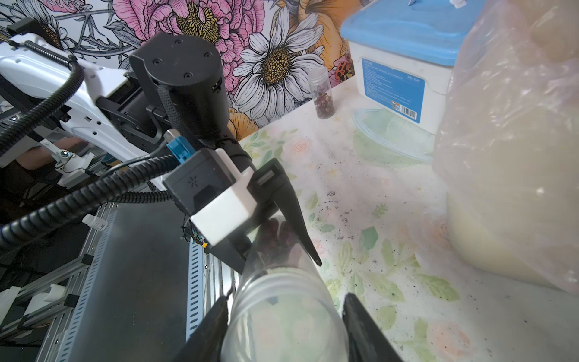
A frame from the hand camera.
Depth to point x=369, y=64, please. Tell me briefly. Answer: It's 48.5 centimeters away.
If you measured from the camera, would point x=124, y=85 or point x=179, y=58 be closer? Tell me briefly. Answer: Going with point x=179, y=58.
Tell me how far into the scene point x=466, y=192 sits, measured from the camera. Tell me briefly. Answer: Roughly 17.6 centimeters.
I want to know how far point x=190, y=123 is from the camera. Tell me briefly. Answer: 18.6 centimeters, roughly.
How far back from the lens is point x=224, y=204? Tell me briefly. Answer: It's about 11.3 centimeters away.
